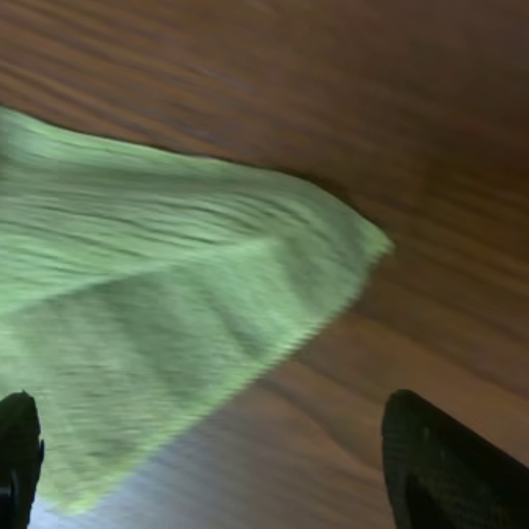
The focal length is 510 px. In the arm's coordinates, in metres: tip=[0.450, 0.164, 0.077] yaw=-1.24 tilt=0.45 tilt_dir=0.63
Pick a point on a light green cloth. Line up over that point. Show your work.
Light green cloth: at (60, 222)
Spot straight below the gripper: (240, 343)
Error right in the picture ≈ -0.067 m
Error up in the picture ≈ 0.043 m
Picture right, in the arm's axes = (cos(yaw), sin(yaw)) = (cos(-1.24), sin(-1.24)) = (0.325, -0.946)
Picture up, in the arm's axes = (-sin(yaw), cos(yaw)) = (0.946, 0.325)
Move = error right × picture right + error up × picture up = -0.067 × (0.325, -0.946) + 0.043 × (0.946, 0.325) = (0.019, 0.077) m
New position = tip + move = (0.450, 0.164) + (0.019, 0.077) = (0.469, 0.241) m
Distance to move = √(0.019² + 0.077²) = 0.079 m
Lined up to begin with (within 0.02 m)? 0.079 ≥ 0.02, so no
